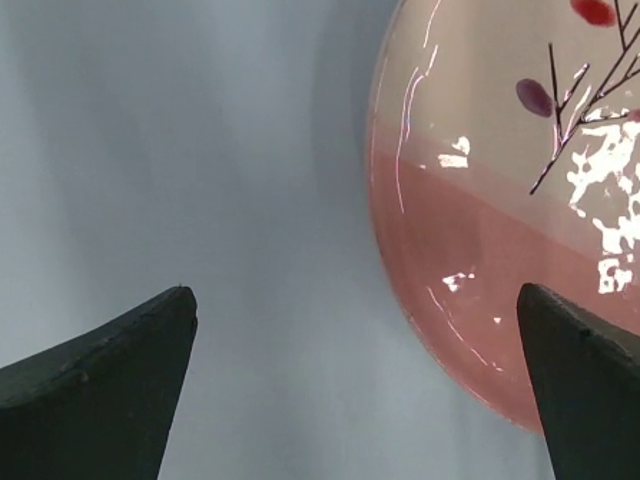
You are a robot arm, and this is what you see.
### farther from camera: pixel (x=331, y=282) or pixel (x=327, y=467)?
Pixel (x=327, y=467).

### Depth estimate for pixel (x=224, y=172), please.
Approximately 16.5 cm.

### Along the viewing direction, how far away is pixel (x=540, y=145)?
Approximately 15.6 cm.

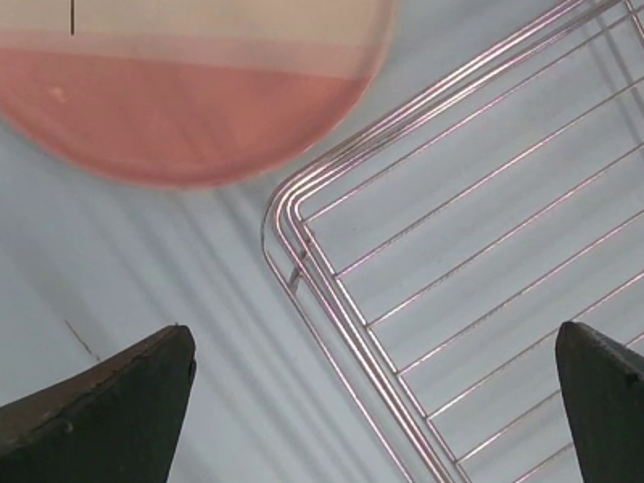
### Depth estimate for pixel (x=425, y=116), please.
Approximately 32.3 cm.

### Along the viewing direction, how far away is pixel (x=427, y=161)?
Approximately 32.5 cm.

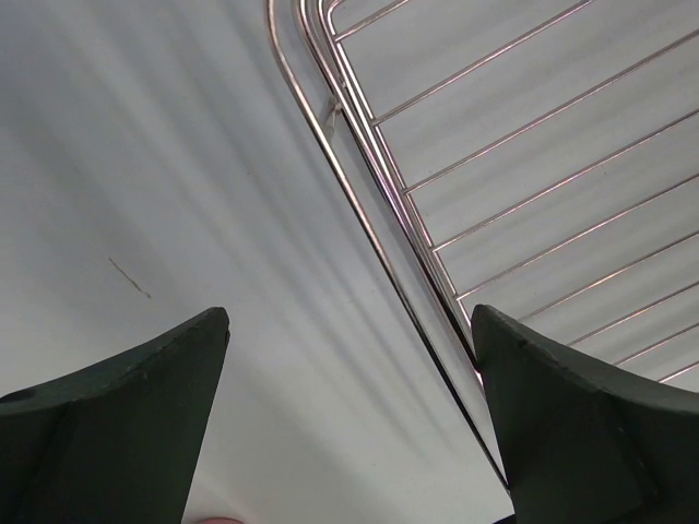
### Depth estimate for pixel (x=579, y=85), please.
Approximately 18.1 cm.

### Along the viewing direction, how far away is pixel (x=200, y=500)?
Approximately 27.1 cm.

